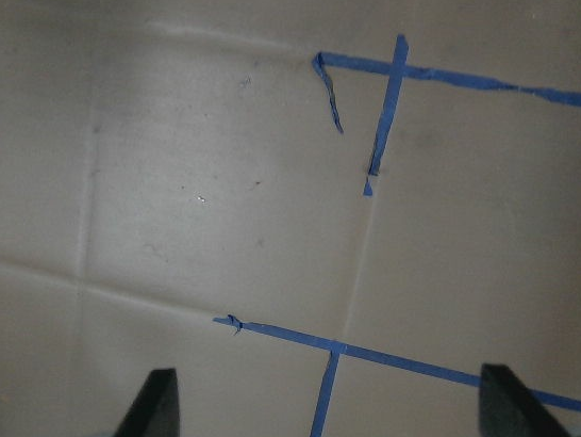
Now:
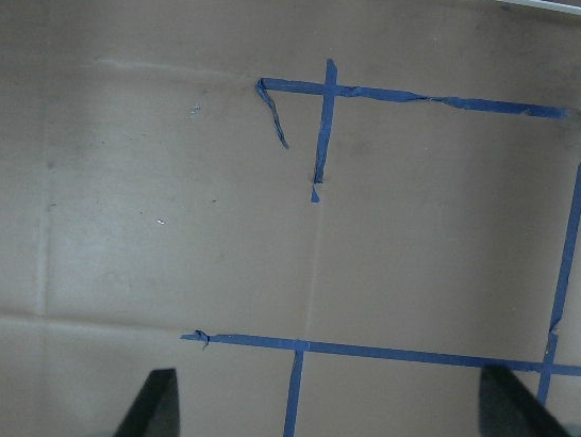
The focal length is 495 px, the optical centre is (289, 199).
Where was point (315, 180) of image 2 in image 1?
[370, 171]
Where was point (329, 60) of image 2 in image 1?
[400, 35]
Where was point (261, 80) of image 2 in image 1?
[319, 54]
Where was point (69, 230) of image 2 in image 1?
[111, 198]
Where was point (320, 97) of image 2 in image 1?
[385, 78]
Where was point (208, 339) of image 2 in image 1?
[240, 326]
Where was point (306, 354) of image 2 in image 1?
[342, 357]
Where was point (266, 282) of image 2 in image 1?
[306, 276]
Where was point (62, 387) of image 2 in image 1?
[97, 351]
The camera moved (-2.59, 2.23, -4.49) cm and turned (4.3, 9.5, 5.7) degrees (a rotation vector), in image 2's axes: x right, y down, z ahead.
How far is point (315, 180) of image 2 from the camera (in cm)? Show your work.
Same point in image 1: (370, 171)
Lens distortion: small
With the camera's turn undone = (370, 171) rotated by (-4.3, -9.5, -5.7) degrees = (286, 205)
Parallax in x = 286 − 315 = -29 px
Pixels from centre = 286 − 289 = -3 px
Depth = (focal length × move right − pixels from centre × move ahead) ÷ parallax = (495 × (-2.59) − (-3) × (-4.49)) ÷ (-29) = (-1282.05 − 13.47) ÷ (-29) = -1295.52 ÷ (-29) = 44.7 cm
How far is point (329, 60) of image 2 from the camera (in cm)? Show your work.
Same point in image 1: (400, 35)
Lens distortion: small
With the camera's turn undone = (400, 35) rotated by (-4.3, -9.5, -5.7) degrees = (301, 72)
Parallax in x = 301 − 329 = -28 px
Pixels from centre = 301 − 289 = 12 px
Depth = (focal length × move right − pixels from centre × move ahead) ÷ parallax = (495 × (-2.59) − 12 × (-4.49)) ÷ (-28) = (-1282.05 − (-53.88)) ÷ (-28) = -1228.17 ÷ (-28) = 43.9 cm
